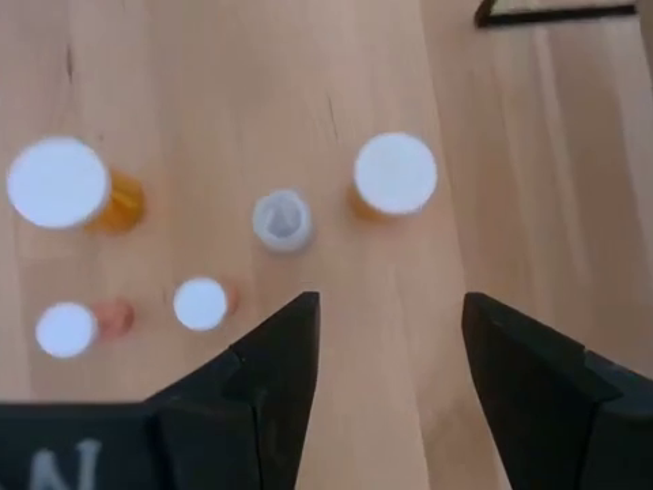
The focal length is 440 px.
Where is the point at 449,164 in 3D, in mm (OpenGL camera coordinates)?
(86, 56, -303)

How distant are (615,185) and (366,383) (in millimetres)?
230

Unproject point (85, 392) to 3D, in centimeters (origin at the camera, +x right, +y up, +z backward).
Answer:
(-14.9, -9.1, -28.1)

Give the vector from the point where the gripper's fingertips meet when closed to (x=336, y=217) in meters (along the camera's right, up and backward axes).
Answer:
(-0.010, 0.037, -0.188)

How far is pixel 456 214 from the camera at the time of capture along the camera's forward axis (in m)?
0.30

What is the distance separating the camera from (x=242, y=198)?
293 mm

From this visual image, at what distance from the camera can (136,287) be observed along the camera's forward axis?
286 millimetres

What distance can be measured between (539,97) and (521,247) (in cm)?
11.1

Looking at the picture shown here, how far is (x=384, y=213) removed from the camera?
23.3 centimetres

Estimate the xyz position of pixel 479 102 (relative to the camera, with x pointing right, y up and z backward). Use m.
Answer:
(0.109, 0.101, -0.307)

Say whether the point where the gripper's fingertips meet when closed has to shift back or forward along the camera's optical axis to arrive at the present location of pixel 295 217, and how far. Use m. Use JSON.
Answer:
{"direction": "forward", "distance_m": 0.126}

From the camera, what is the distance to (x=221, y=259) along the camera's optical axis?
11.41 inches

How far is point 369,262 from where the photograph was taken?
0.29 meters

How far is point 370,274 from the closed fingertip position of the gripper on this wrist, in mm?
187

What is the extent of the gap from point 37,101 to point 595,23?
1.292 ft

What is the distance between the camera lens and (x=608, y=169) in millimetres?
309

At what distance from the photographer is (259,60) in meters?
0.30

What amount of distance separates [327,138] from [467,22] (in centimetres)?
13.5

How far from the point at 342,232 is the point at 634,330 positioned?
223 mm

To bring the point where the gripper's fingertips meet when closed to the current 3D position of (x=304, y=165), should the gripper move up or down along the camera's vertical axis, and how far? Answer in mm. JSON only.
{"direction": "up", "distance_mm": 72}

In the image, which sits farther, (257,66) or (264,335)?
(257,66)

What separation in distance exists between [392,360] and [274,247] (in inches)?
4.56

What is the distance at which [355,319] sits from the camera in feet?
0.96

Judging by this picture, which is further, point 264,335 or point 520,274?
point 520,274
